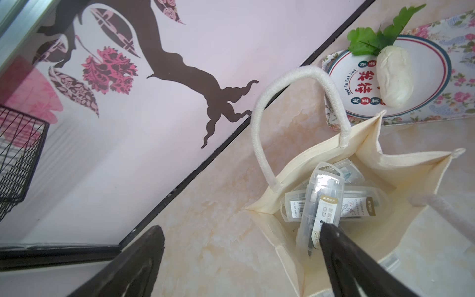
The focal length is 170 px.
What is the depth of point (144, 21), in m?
0.290
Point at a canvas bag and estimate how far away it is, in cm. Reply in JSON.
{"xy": [353, 144], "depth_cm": 24.7}
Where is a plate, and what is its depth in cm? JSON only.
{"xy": [352, 71], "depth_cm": 39.1}
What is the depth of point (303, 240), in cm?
24.8
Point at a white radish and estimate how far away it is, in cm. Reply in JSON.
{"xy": [394, 77], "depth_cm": 30.1}
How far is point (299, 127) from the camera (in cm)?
41.0
